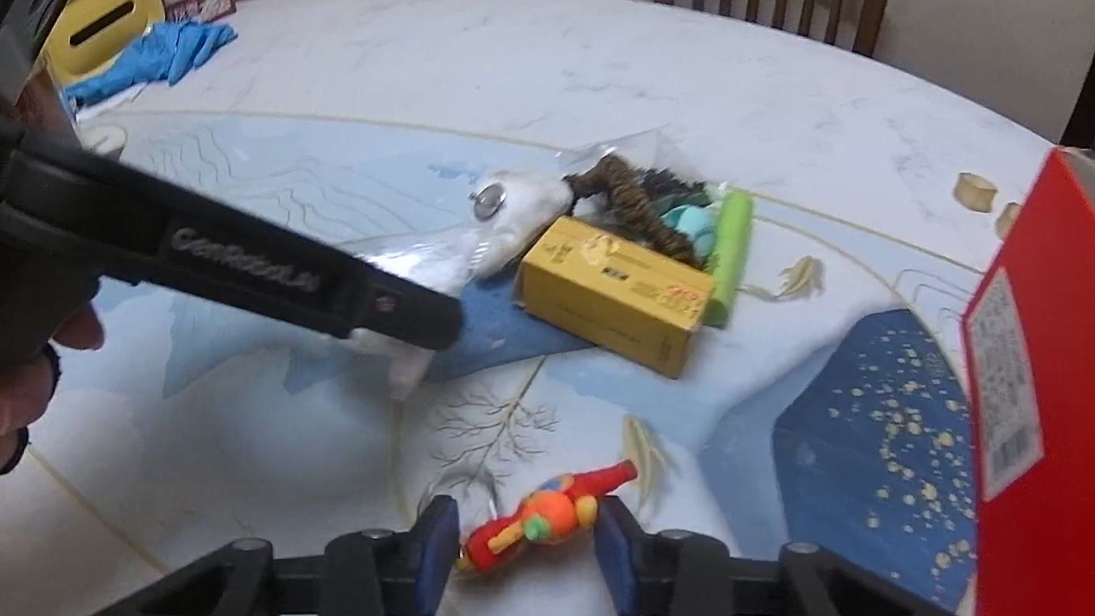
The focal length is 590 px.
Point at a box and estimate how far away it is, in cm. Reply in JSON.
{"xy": [618, 295], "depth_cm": 21.0}
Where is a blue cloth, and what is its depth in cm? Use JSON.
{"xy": [169, 51], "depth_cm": 46.4}
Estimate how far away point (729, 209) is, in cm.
26.3
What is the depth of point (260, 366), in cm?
23.8
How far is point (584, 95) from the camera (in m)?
0.367
